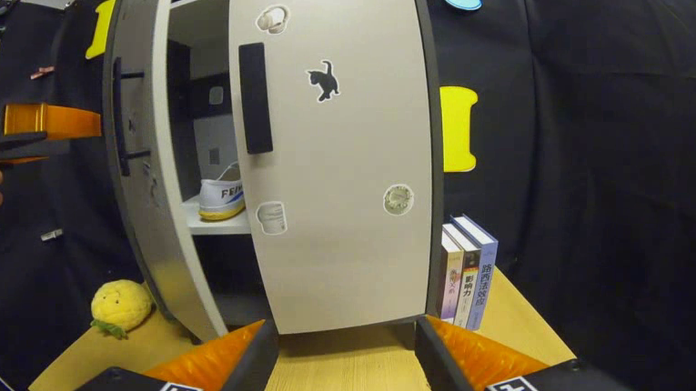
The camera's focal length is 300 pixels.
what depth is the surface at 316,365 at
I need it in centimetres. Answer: Its depth is about 47.0 cm.
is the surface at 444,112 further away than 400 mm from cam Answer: yep
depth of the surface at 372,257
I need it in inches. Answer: Roughly 15.9 in from the viewpoint.
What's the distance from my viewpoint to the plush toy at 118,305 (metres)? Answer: Approximately 0.491 m.
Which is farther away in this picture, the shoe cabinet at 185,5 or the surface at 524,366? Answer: The shoe cabinet at 185,5 is farther.
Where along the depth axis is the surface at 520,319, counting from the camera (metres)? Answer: Roughly 0.521 m.
